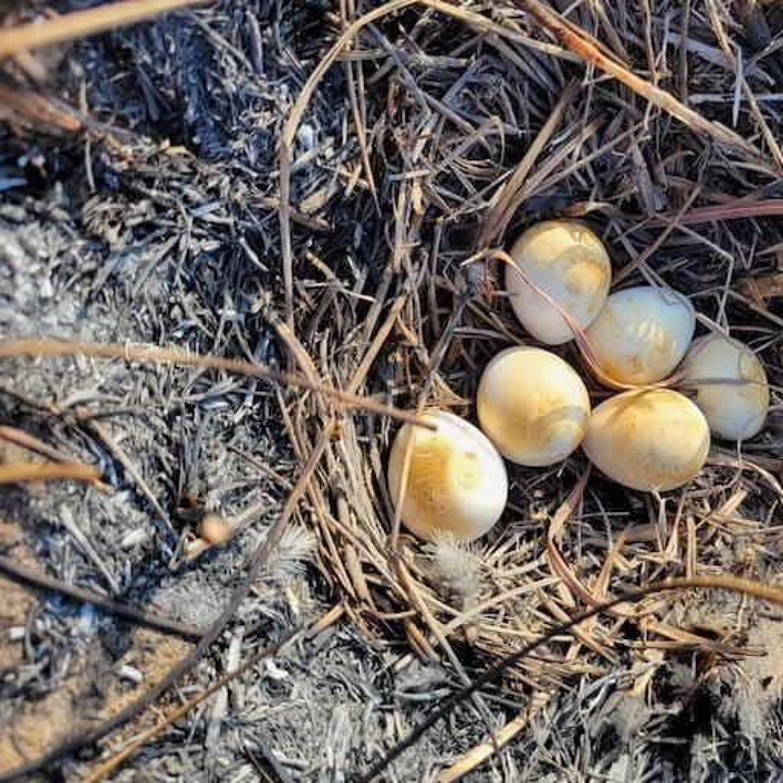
The egg at column 447, row 479 lies at roughly 36.1 centimeters from the camera.
From the viewpoint of this photo, pixel column 471, row 150 is 37.7 centimeters away.
The vector from the egg at column 447, row 479 to pixel column 468, row 640 has a length of 4.2 centimeters.
Pixel column 510, row 317 has a depth from the camera of 39.3 centimeters.
